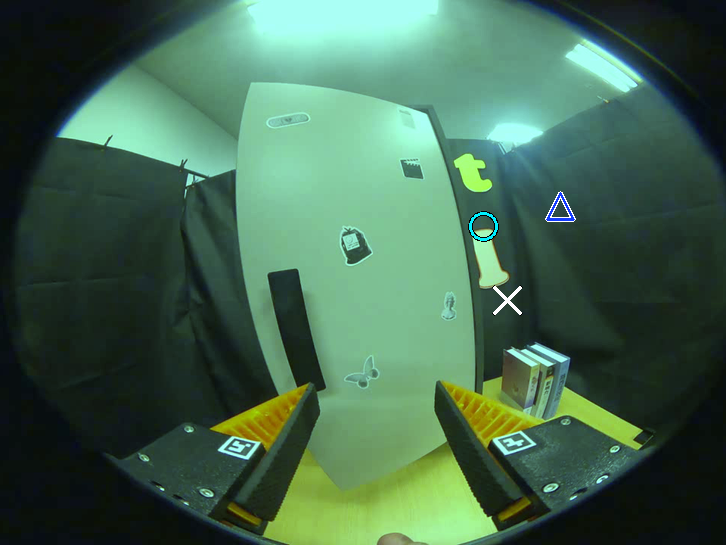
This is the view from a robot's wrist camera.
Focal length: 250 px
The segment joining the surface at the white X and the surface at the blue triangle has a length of 553 mm.
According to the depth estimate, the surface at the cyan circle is 1028 mm from the camera.
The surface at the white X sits 976 mm from the camera.
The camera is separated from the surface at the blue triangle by 787 mm.
